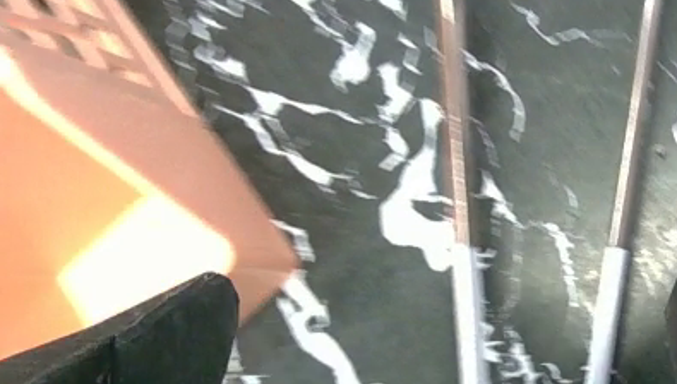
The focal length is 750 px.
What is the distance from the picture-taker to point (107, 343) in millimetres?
110

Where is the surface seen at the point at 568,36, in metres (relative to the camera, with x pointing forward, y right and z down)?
(0.232, 0.074, -0.050)

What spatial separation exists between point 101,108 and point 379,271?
9.6 cm

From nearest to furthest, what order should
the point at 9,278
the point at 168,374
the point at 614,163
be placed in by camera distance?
the point at 168,374
the point at 614,163
the point at 9,278

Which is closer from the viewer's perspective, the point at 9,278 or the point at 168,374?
the point at 168,374

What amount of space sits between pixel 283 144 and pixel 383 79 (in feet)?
0.140

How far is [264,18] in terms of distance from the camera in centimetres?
28.3

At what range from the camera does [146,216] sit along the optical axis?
0.943ft

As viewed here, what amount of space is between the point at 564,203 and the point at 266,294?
0.348ft

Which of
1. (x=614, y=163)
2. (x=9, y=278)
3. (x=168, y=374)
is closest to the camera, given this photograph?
(x=168, y=374)

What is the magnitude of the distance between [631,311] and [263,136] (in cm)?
14.2

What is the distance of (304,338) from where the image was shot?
0.848ft

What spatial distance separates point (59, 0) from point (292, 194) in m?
0.100

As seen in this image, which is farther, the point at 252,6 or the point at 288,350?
the point at 252,6

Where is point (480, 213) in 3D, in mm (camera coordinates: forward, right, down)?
(237, 46, 7)

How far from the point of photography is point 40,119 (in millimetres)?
225

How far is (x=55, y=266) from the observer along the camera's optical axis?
290 millimetres

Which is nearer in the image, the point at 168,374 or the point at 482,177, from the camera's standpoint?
the point at 168,374

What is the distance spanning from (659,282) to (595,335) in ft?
0.083

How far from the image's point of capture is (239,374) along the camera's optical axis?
268 mm

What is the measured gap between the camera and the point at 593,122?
22.5 cm

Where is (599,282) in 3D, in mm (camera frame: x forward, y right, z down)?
(217, 79, 28)

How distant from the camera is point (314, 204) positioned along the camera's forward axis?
26.4 cm
